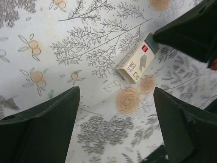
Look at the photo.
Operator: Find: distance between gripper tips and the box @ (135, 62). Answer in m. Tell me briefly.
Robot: 0.066m away.
